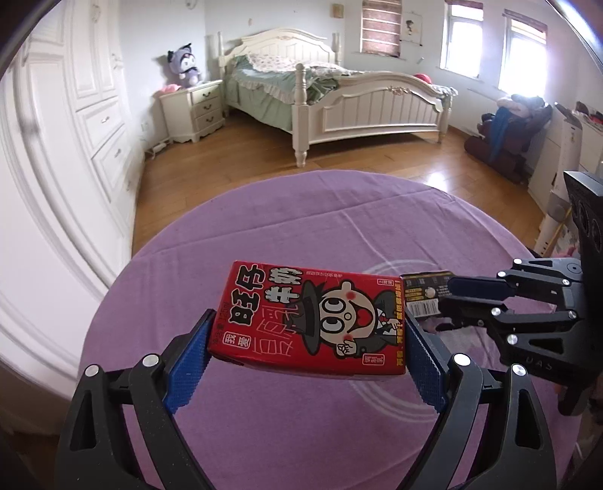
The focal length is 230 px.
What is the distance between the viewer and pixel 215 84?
6.418 ft

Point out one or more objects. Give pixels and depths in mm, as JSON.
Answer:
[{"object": "white bed", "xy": [339, 94], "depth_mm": 1293}, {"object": "purple cloth", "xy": [264, 226], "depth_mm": 246}, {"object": "red milk carton", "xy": [309, 320], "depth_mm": 97}]

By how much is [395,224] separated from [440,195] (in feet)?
0.389

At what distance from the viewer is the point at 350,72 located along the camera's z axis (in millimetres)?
1245

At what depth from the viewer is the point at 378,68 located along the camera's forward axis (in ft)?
9.155

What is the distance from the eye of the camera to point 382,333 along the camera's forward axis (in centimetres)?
9.3

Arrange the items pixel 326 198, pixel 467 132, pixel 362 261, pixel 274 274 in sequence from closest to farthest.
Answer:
pixel 274 274 → pixel 362 261 → pixel 326 198 → pixel 467 132

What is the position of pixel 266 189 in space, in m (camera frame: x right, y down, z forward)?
(-0.047, -0.081, 0.290)

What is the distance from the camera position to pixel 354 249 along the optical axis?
229 millimetres

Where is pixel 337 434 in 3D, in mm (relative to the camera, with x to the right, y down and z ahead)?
(23, 121, 119)

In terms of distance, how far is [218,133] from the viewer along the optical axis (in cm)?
216.2

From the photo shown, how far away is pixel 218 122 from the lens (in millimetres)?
2255

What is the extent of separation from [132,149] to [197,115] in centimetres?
87.8

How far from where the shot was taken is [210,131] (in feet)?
7.182

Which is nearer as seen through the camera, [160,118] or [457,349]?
[457,349]

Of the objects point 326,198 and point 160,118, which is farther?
point 160,118

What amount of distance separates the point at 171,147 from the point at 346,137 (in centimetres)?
181.7

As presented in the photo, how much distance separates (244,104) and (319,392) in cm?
256.0
